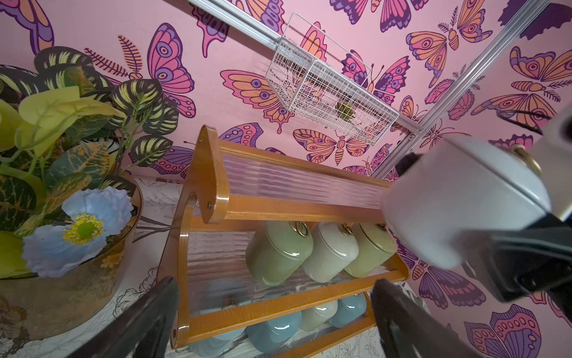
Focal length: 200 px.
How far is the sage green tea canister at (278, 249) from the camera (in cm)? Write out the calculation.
Physical span ≈ 6.8 cm
Edge pixels: (258, 230), (297, 267)
Apparent span = √((297 − 258)² + (267 − 230)²) = 54 px
Depth = focal length × physical span ÷ apparent span = 200 × 6.8 ÷ 54 = 25.2 cm
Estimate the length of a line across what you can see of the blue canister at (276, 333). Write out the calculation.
Physical span ≈ 8.6 cm
Edge pixels: (250, 342), (298, 327)
Apparent span = √((298 − 250)² + (342 − 327)²) = 50 px
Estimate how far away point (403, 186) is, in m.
0.169
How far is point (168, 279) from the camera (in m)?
0.089
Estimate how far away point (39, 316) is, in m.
0.229
